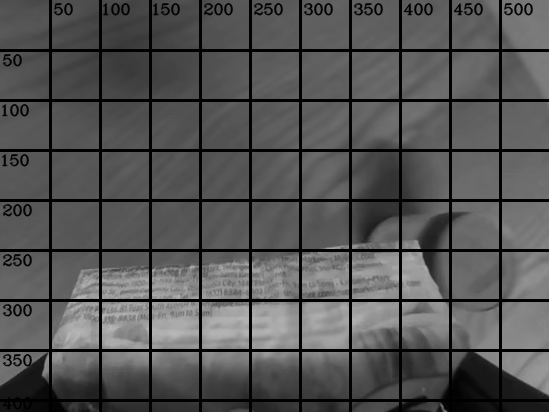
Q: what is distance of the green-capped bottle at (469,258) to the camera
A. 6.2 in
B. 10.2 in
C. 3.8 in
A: B. 10.2 in
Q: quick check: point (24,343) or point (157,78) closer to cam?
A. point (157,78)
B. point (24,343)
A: B. point (24,343)
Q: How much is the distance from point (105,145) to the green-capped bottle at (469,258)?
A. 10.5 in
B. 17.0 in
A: A. 10.5 in
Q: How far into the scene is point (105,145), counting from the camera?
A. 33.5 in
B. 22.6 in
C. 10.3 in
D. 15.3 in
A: C. 10.3 in
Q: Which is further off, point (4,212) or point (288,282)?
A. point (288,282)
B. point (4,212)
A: B. point (4,212)
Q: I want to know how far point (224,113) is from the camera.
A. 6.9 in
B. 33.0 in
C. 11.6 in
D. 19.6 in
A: C. 11.6 in
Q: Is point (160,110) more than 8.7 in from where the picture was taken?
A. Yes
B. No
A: A. Yes
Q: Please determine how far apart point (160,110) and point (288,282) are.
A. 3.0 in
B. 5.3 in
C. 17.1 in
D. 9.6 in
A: D. 9.6 in
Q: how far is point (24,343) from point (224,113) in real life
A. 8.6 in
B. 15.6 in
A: A. 8.6 in
